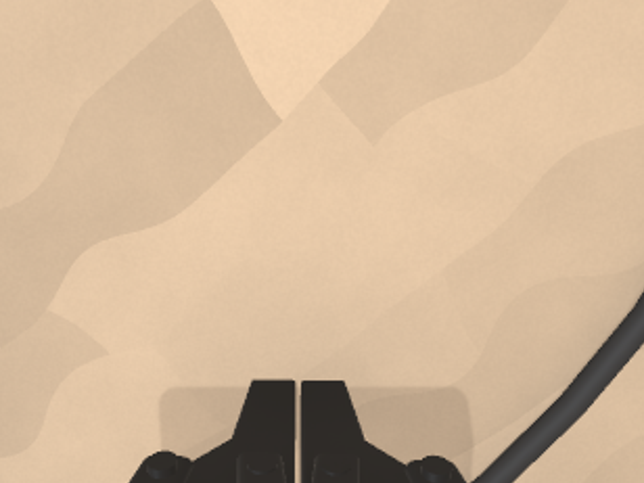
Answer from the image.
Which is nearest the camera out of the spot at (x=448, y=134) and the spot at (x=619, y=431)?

The spot at (x=448, y=134), by the look of it.

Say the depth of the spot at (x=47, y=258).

Its depth is about 11.6 centimetres.

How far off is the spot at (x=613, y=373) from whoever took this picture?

That's 12.3 centimetres.

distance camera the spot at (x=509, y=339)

Around 12.6 centimetres.

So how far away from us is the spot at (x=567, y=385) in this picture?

Approximately 13.0 centimetres.

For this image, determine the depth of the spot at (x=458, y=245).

11.9 centimetres, roughly.

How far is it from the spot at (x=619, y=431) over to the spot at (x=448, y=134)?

Roughly 8.0 centimetres in a straight line.

